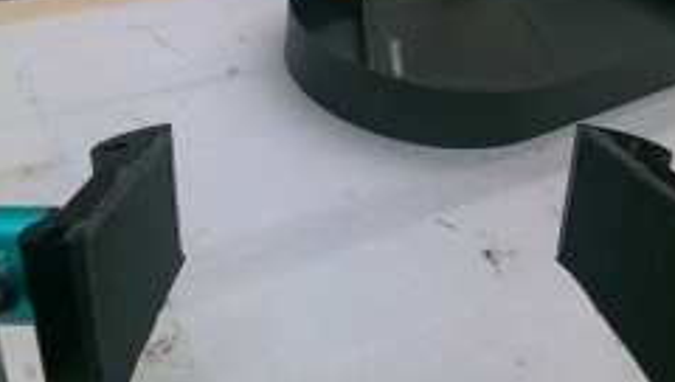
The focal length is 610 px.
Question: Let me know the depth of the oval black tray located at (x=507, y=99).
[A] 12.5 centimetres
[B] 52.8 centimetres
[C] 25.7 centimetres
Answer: [C]

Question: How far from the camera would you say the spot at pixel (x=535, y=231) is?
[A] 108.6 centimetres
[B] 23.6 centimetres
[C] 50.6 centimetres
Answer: [B]

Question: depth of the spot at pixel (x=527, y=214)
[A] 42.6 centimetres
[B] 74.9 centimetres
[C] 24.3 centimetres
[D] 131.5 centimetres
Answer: [C]

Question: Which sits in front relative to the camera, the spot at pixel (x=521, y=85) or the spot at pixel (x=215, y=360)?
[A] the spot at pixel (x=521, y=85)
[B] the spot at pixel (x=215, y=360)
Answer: [B]

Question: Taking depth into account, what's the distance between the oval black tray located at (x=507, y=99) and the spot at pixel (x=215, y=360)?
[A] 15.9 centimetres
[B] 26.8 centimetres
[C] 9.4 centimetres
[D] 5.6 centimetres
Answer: [A]

